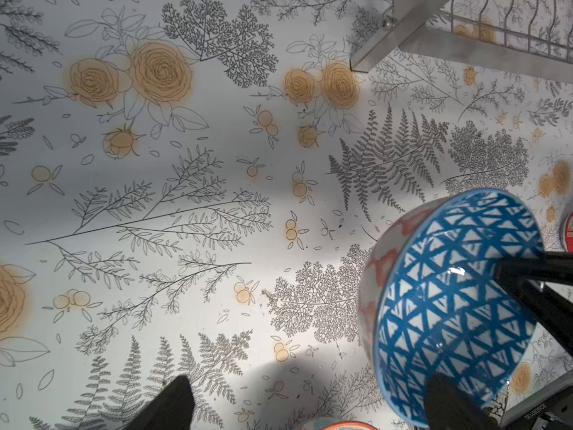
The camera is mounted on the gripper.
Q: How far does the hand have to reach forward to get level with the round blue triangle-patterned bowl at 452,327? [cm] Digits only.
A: 7.0
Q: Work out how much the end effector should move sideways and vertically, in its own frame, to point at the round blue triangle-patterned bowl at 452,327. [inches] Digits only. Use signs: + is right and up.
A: (+3.7, -1.8)
